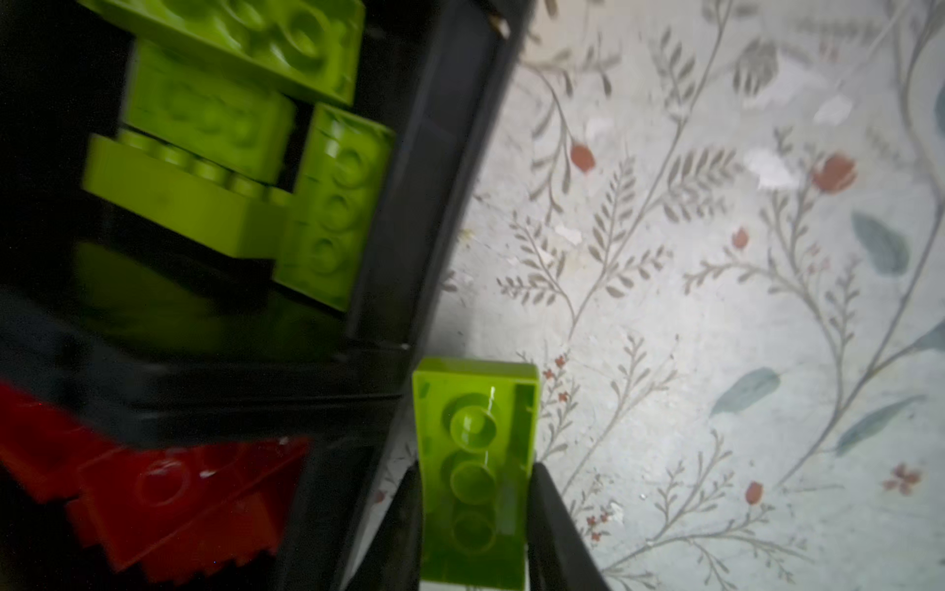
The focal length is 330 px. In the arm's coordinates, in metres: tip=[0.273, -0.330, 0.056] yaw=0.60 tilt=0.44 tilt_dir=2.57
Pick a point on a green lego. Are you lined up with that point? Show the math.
Green lego: pixel (475, 409)
Going straight down, the gripper lands at: (472, 482)
Error right in the picture ≈ 0.002 m
Error up in the picture ≈ 0.024 m
Picture right, in the arm's axes = (cos(yaw), sin(yaw)) = (cos(0.60), sin(0.60)) = (0.825, 0.565)
Picture up, in the arm's axes = (-sin(yaw), cos(yaw)) = (-0.565, 0.825)
Move = error right × picture right + error up × picture up = 0.002 × (0.825, 0.565) + 0.024 × (-0.565, 0.825) = (-0.012, 0.021) m
New position = tip + move = (0.273, -0.330) + (-0.012, 0.021) = (0.261, -0.309) m
Length of the move = √((-0.012)² + 0.021²) = 0.024 m
Lined up (within 0.02 m)? 0.024 ≥ 0.02, so no
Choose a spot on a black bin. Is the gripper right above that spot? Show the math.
Black bin: pixel (429, 179)
Going straight down, the gripper lands at: (472, 482)
Error right in the picture ≈ -0.012 m
Error up in the picture ≈ 0.081 m
Picture right, in the arm's axes = (cos(yaw), sin(yaw)) = (cos(0.60), sin(0.60)) = (0.825, 0.565)
Picture up, in the arm's axes = (-sin(yaw), cos(yaw)) = (-0.565, 0.825)
Move = error right × picture right + error up × picture up = -0.012 × (0.825, 0.565) + 0.081 × (-0.565, 0.825) = (-0.056, 0.060) m
New position = tip + move = (0.273, -0.330) + (-0.056, 0.060) = (0.217, -0.270) m
Length of the move = √((-0.056)² + 0.060²) = 0.082 m
Lined up (within 0.02 m)? 0.082 ≥ 0.02, so no
